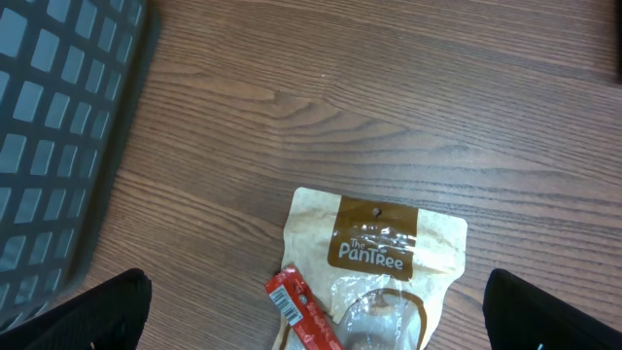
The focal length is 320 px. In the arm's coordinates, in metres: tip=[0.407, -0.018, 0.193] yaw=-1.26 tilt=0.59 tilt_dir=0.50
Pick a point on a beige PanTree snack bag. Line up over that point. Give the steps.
Beige PanTree snack bag: at (374, 252)
Going straight down, the gripper lands at: (337, 238)
Gap right in the image: about 0.032 m
Gap up in the image: about -0.011 m
Image right, in the arm's axes = (cos(yaw), sin(yaw)) = (cos(-1.26), sin(-1.26)) = (0.306, -0.952)
Image up, in the arm's axes = (-sin(yaw), cos(yaw)) = (0.952, 0.306)
Move = gap right * image right + gap up * image up = 0.032 * (0.306, -0.952) + (-0.011) * (0.952, 0.306) = (-0.001, -0.034) m
New position = tip + move = (0.407, -0.018) + (-0.001, -0.034) = (0.406, -0.052) m
Distance to move = sqrt((-0.001)^2 + (-0.034)^2) = 0.034 m
Lined up already (within 0.02 m)? 0.034 >= 0.02, so no
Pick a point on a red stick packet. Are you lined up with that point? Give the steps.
Red stick packet: at (288, 290)
Going straight down, the gripper lands at: (337, 238)
Gap right in the image: about -0.044 m
Gap up in the image: about -0.046 m
Image right, in the arm's axes = (cos(yaw), sin(yaw)) = (cos(-1.26), sin(-1.26)) = (0.306, -0.952)
Image up, in the arm's axes = (-sin(yaw), cos(yaw)) = (0.952, 0.306)
Move = gap right * image right + gap up * image up = -0.044 * (0.306, -0.952) + (-0.046) * (0.952, 0.306) = (-0.057, 0.028) m
New position = tip + move = (0.407, -0.018) + (-0.057, 0.028) = (0.350, 0.010) m
Distance to move = sqrt((-0.057)^2 + 0.028^2) = 0.064 m
Lined up (within 0.02 m)? 0.064 >= 0.02, so no
